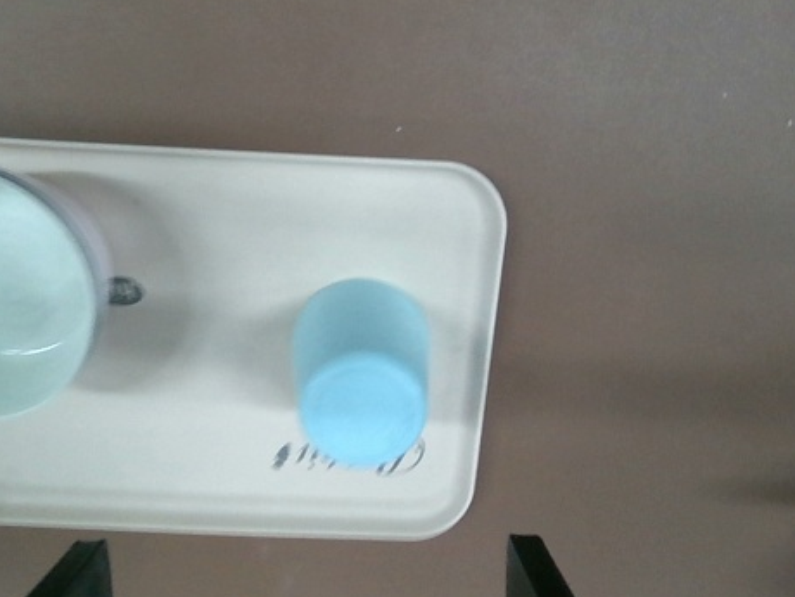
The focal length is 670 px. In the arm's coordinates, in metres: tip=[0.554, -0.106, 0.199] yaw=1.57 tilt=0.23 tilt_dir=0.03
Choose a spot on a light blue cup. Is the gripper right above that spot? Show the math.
Light blue cup: at (362, 333)
Where the gripper would land: (328, 331)
Error right in the picture ≈ 0.015 m
Error up in the picture ≈ 0.000 m
Picture right, in the arm's axes = (cos(yaw), sin(yaw)) = (cos(1.57), sin(1.57)) = (0.001, 1.000)
Picture up, in the arm's axes = (-sin(yaw), cos(yaw)) = (-1.000, 0.001)
Move = error right × picture right + error up × picture up = 0.015 × (0.001, 1.000) + 0.000 × (-1.000, 0.001) = (0.000, 0.015) m
New position = tip + move = (0.554, -0.106) + (0.000, 0.015) = (0.554, -0.091) m
Distance to move = √(0.000² + 0.015²) = 0.015 m
Lined up (within 0.02 m)? 0.015 < 0.02, so yes
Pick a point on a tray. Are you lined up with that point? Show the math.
Tray: at (173, 435)
Where the gripper would land: (328, 331)
Error right in the picture ≈ -0.092 m
Error up in the picture ≈ -0.082 m
Picture right, in the arm's axes = (cos(yaw), sin(yaw)) = (cos(1.57), sin(1.57)) = (0.001, 1.000)
Picture up, in the arm's axes = (-sin(yaw), cos(yaw)) = (-1.000, 0.001)
Move = error right × picture right + error up × picture up = -0.092 × (0.001, 1.000) + (-0.082) × (-1.000, 0.001) = (0.082, -0.092) m
New position = tip + move = (0.554, -0.106) + (0.082, -0.092) = (0.636, -0.198) m
Distance to move = √(0.082² + (-0.092)²) = 0.123 m
Lined up (within 0.02 m)? 0.123 ≥ 0.02, so no
